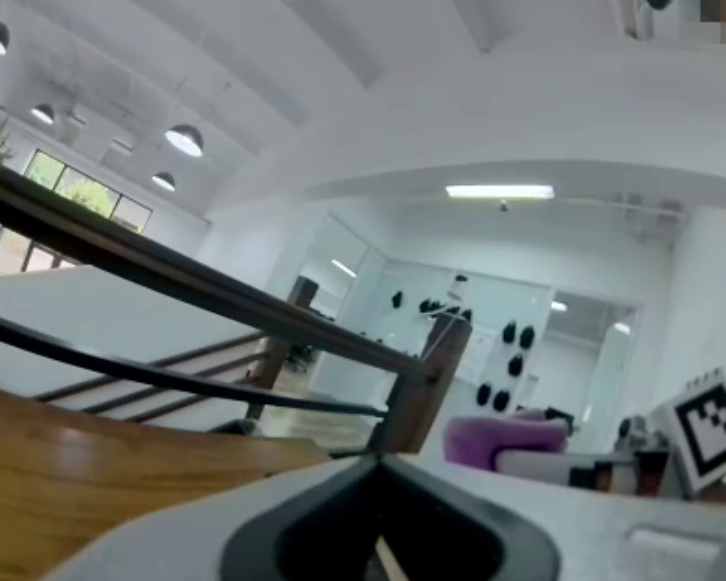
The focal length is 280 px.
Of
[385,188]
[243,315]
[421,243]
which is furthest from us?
[421,243]

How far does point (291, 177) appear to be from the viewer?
357.2 centimetres

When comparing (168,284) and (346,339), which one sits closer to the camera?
(168,284)

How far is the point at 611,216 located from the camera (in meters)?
3.17

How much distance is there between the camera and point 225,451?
21.55 inches

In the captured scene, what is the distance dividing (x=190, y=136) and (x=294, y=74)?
69.91 inches

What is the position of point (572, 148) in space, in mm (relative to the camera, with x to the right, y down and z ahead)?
(1211, -869, 1331)

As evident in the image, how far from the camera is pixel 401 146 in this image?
2335 millimetres

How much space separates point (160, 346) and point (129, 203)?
463.8 centimetres

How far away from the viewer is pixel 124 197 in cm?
431.7

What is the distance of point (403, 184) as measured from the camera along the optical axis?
241.7 cm

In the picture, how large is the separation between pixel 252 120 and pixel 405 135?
3570 mm

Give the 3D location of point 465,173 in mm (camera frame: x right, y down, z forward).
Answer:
(745, -868, 1921)

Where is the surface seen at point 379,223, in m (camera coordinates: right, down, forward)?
(0.308, -1.265, 5.187)

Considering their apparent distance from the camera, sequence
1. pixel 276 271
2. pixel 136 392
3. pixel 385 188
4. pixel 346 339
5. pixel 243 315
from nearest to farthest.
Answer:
1. pixel 243 315
2. pixel 346 339
3. pixel 136 392
4. pixel 385 188
5. pixel 276 271

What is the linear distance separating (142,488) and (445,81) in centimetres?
339.7

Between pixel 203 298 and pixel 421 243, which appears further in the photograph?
pixel 421 243

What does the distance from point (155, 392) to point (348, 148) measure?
2.90 meters

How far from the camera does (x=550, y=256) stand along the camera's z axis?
3.60 metres

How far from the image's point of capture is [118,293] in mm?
1507

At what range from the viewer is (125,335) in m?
1.49

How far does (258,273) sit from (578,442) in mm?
5119
